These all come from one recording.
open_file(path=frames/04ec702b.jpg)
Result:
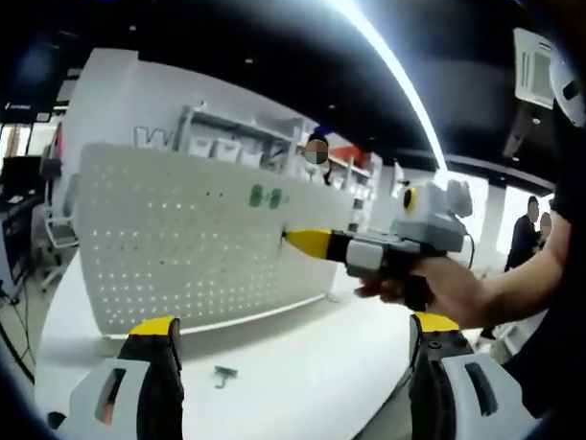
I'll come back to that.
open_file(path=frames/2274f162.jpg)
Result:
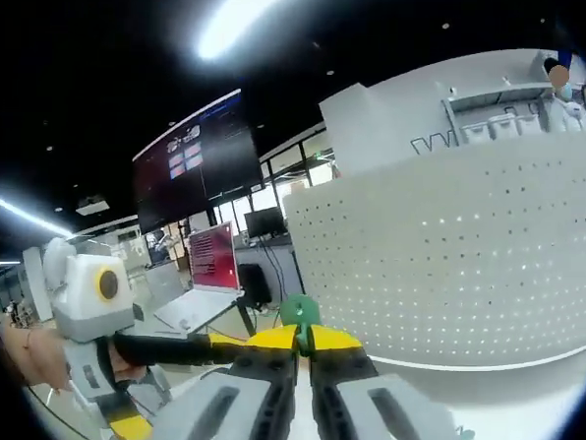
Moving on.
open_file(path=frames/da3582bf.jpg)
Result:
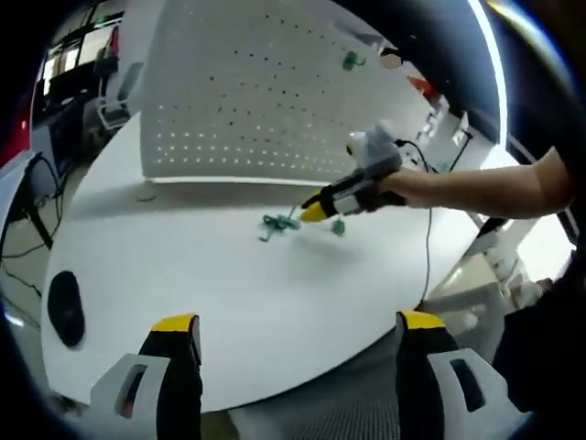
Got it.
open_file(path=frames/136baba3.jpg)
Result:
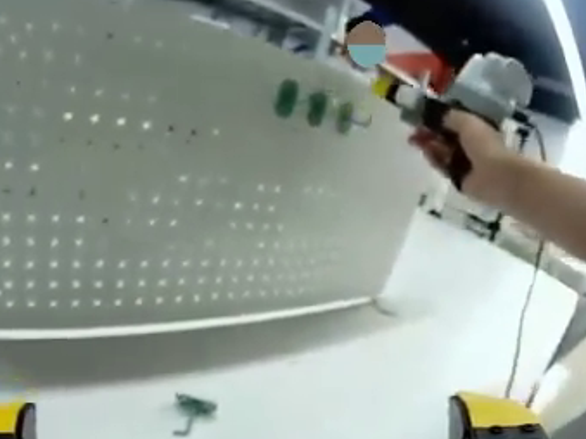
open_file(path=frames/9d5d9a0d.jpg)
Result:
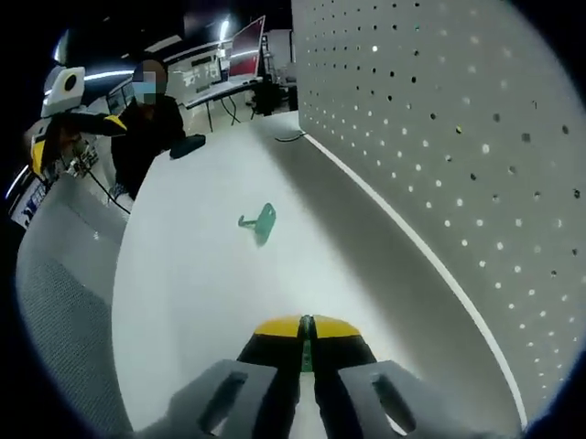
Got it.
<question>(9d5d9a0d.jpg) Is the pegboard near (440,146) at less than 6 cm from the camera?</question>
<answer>Nope</answer>
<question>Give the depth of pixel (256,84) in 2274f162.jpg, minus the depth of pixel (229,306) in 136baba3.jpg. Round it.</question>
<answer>172 cm</answer>
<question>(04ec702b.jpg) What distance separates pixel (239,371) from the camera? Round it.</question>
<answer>30 cm</answer>
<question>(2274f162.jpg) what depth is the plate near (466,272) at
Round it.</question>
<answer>20 cm</answer>
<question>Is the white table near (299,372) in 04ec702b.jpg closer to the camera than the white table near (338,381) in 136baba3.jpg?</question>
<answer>Yep</answer>
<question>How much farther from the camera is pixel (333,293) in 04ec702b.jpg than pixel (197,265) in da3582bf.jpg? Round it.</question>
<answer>48 cm</answer>
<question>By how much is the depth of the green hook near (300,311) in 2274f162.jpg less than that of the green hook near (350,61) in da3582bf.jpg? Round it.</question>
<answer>15 cm</answer>
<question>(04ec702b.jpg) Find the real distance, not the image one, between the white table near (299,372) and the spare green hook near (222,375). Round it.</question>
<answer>15 cm</answer>
